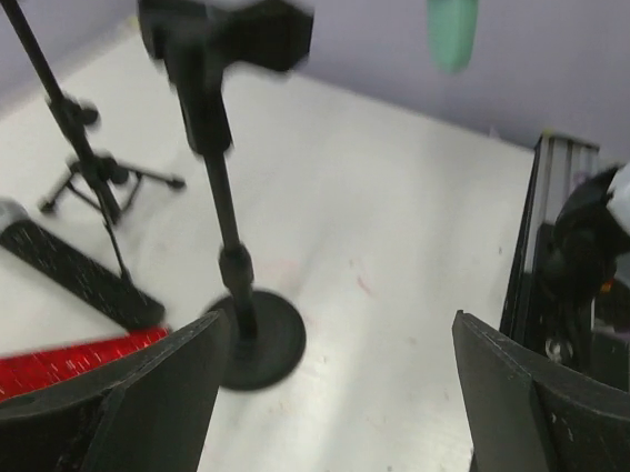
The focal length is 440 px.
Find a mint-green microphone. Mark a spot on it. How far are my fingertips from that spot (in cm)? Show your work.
Where the fingertips would meet: pixel (339, 325), depth ≈ 14.9 cm
Mint-green microphone: pixel (450, 16), depth ≈ 20.4 cm
Ahead = object depth − fingertip depth = 20.4 − 14.9 = 5.5 cm
Right of the fingertips ≈ 5.0 cm
Down from the fingertips ≈ -13.9 cm
Distance = √(ahead² + right² + down²) = √(5.5² + 5.0² + (-13.9)²) = 15.8 cm
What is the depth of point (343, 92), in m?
0.749
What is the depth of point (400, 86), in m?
0.717
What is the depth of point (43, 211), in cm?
52.4
